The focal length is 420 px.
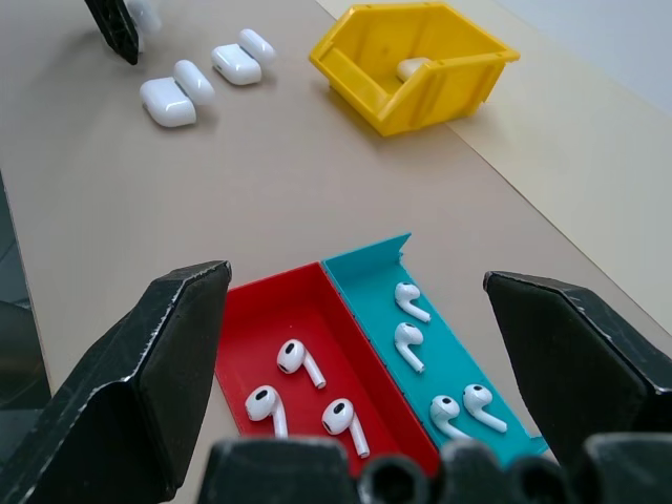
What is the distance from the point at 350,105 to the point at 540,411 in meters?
0.399

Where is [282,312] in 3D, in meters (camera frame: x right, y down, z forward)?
(-0.029, 0.037, 0.257)

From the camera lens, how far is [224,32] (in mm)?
474

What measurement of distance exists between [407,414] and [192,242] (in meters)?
0.171

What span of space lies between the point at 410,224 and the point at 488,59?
0.659 feet

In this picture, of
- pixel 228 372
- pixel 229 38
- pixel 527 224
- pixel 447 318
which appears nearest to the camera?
pixel 228 372

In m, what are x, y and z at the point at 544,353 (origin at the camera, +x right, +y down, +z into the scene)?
(0.041, 0.019, 0.078)

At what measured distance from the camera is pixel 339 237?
0.308m

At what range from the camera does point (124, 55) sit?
14.88 inches

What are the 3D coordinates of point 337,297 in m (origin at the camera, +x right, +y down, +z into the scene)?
(0.004, 0.026, 0.242)

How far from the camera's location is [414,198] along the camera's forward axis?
0.358 metres

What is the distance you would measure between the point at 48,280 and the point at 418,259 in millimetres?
241

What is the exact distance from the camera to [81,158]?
0.300 m

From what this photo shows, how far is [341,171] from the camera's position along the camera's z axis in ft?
1.179

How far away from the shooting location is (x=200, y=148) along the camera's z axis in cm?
33.8

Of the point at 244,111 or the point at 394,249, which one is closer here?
the point at 394,249

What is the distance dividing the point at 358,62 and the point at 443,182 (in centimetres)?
17.0

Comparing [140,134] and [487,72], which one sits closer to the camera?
[140,134]

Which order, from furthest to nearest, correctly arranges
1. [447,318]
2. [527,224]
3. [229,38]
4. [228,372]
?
[229,38] → [527,224] → [447,318] → [228,372]

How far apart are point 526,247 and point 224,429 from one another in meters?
0.278

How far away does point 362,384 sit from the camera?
0.775ft

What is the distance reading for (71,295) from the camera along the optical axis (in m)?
0.234

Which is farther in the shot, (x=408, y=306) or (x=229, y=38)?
(x=229, y=38)
